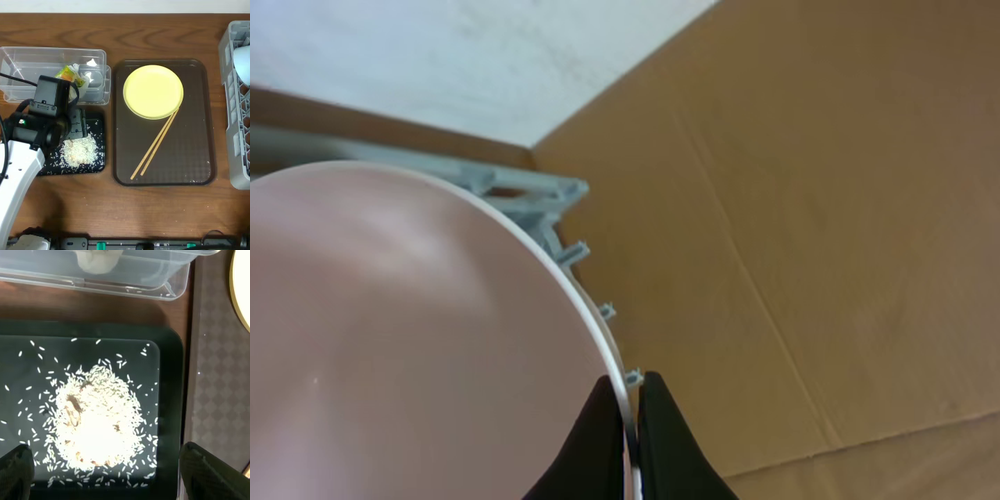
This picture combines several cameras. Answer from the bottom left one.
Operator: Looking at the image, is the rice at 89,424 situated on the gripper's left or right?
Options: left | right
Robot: left
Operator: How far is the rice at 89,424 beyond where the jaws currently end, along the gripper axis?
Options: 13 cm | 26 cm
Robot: 13 cm
